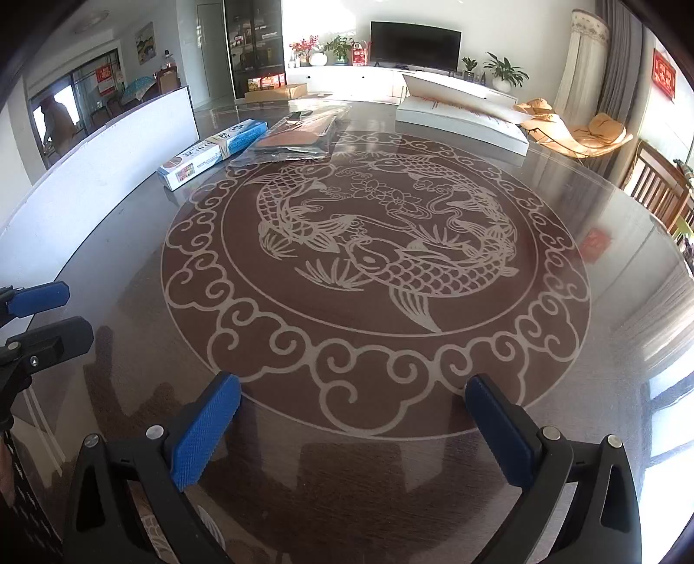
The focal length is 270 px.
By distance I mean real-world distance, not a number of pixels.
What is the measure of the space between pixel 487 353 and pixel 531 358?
0.029 m

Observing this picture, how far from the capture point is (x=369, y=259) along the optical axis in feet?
0.514

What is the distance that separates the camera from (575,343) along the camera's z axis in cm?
12.1

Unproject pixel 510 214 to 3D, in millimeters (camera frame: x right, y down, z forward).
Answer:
(137, -72, 192)

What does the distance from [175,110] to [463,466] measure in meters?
0.489

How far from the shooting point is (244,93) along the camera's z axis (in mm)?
2341

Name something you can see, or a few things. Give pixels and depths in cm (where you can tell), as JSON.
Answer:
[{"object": "flat white box", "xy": [459, 115], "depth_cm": 30.1}, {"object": "clear plastic packet", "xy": [299, 136]}, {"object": "round dark table", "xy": [347, 477], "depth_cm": 8.9}, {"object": "white upright board", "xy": [100, 173]}, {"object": "long blue-and-white carton", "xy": [213, 152], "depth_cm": 23.5}]

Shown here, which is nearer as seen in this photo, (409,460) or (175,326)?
(409,460)

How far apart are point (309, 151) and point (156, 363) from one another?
0.226 m

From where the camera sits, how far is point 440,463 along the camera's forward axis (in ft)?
0.300

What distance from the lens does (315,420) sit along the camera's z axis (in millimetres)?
103

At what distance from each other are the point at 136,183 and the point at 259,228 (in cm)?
26.1

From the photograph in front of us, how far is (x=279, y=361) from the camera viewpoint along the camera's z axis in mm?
119

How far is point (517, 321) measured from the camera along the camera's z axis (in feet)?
0.429

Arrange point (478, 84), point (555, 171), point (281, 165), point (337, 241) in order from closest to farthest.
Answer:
point (337, 241) < point (281, 165) < point (555, 171) < point (478, 84)

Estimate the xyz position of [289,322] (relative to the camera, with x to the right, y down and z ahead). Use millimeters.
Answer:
(-31, 13, 131)

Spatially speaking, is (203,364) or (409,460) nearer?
(409,460)

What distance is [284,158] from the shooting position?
236 mm
